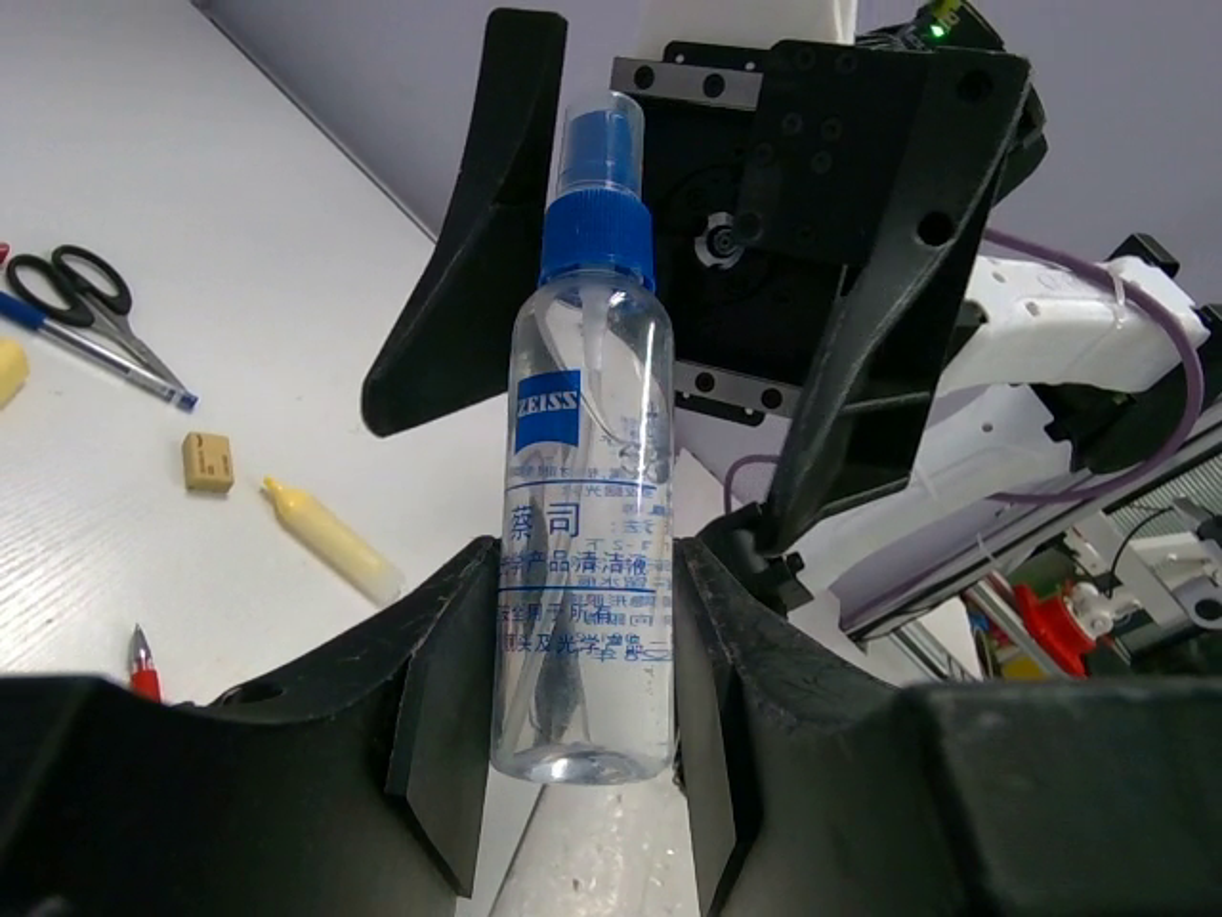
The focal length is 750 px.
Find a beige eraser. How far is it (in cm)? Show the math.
Position in the image: (205, 449)
Endpoints: (205, 435), (210, 492)
Apparent size = √((210 − 205)² + (492 − 435)²) = 57 px
Real size ≈ 3.4 cm
Depth = focal length × real size ÷ apparent size = 750 × 3.4 ÷ 57 = 44.7 cm
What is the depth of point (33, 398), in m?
0.380
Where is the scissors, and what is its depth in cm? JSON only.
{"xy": [100, 310], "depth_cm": 43.8}
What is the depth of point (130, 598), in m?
0.356
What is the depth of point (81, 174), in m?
0.489
